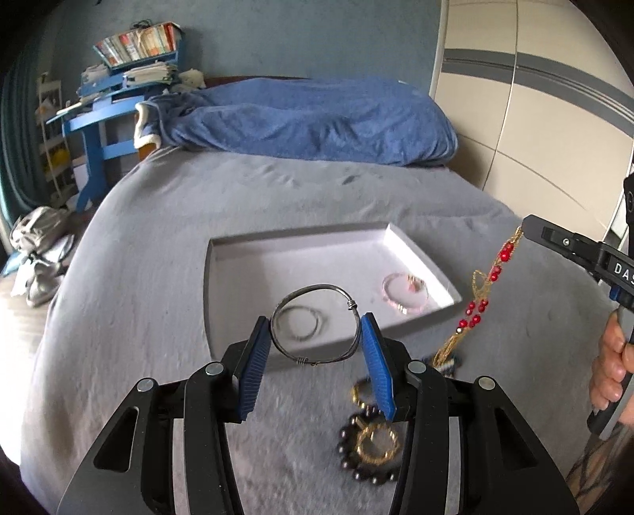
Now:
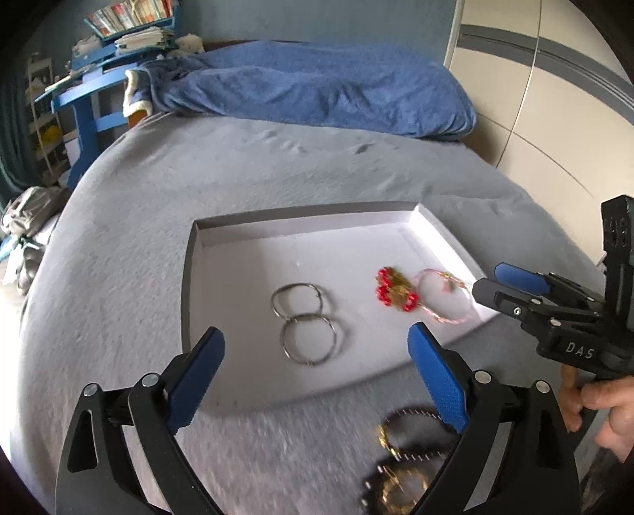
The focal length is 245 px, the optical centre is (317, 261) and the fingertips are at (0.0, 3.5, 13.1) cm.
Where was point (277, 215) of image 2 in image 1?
[275, 236]
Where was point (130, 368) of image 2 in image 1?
[158, 347]
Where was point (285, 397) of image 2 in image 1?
[279, 364]
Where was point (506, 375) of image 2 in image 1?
[466, 354]
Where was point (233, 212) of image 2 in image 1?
[240, 233]
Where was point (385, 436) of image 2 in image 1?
[357, 395]
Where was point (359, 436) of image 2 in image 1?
[336, 394]
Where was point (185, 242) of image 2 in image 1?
[202, 256]
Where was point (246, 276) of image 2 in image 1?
[251, 281]
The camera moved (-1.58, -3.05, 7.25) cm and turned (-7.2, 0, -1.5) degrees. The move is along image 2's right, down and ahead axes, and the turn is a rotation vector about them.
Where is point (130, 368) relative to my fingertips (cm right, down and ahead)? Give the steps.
In image 1: (158, 347)
Lens distortion: too large to triangulate
Depth by eye ≈ 14.4 cm
Right of the camera ≈ -15.5 cm
Down from the camera ≈ 8.8 cm
From the fingertips = (right, down, depth) − fingertips = (-15.5, 8.8, 14.4) − (0.0, 3.5, 13.1) = (-15.5, 5.3, 1.3) cm
Between the fingers? no
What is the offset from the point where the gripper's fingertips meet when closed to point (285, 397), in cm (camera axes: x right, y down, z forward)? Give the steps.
In image 1: (279, 364)
Lens distortion: too large to triangulate
Depth by eye ≈ 15.8 cm
Right of the camera ≈ -2.3 cm
Down from the camera ≈ 9.9 cm
From the fingertips = (right, down, depth) − fingertips = (-2.3, 9.9, 15.8) − (0.0, 3.5, 13.1) = (-2.3, 6.4, 2.7) cm
Between the fingers? no
